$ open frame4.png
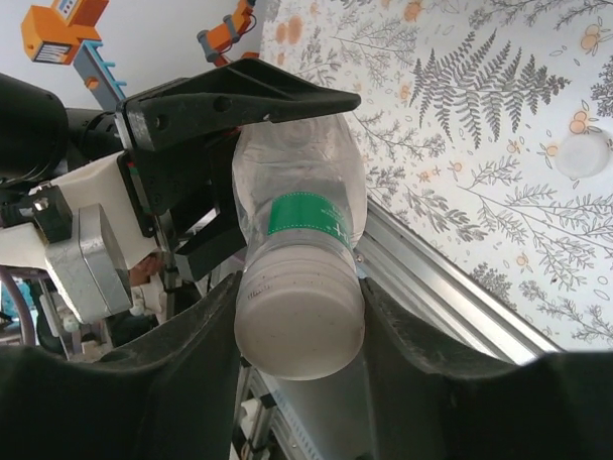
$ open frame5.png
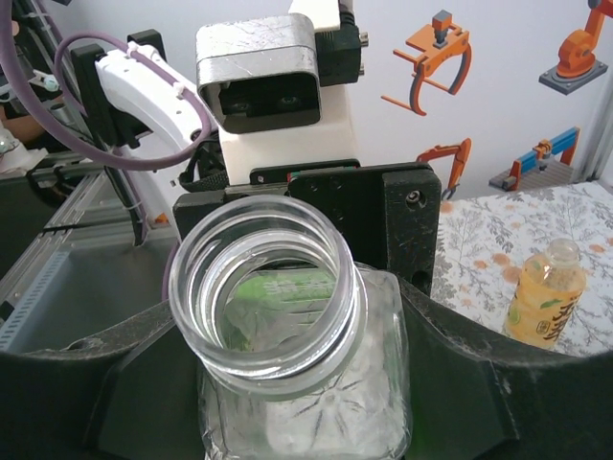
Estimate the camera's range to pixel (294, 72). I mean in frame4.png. approx. 60.8 centimetres
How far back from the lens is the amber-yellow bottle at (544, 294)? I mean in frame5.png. approx. 40.5 centimetres
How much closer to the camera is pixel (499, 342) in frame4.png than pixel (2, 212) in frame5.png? 78.3 centimetres
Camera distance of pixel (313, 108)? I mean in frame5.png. approx. 14.0 centimetres
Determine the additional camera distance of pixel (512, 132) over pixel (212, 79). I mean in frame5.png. approx. 67.2 centimetres
